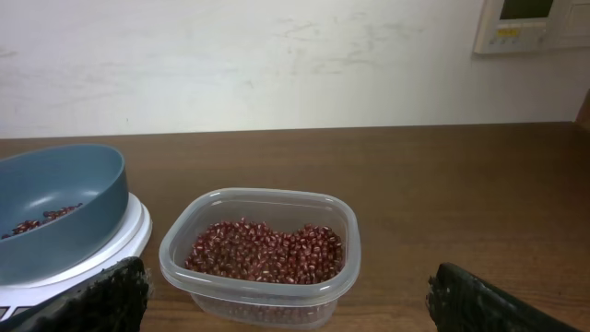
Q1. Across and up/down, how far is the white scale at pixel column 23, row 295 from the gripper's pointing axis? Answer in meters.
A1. left by 0.241; down by 0.145

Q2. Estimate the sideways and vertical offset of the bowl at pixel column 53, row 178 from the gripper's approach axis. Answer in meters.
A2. left by 0.282; down by 0.088

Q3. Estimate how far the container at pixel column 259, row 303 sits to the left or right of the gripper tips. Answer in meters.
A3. left by 0.023

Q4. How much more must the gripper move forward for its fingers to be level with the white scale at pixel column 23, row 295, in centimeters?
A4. 11.9

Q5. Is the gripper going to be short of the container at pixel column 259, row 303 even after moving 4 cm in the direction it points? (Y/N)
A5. Y.

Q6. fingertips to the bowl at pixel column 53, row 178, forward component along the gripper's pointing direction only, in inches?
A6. 9.3

